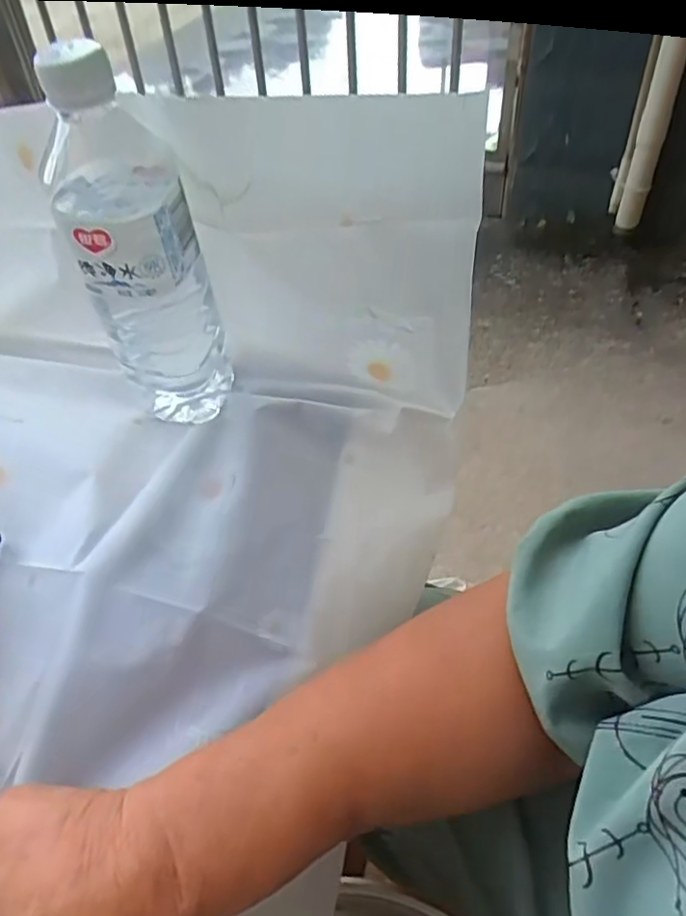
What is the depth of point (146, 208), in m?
0.34
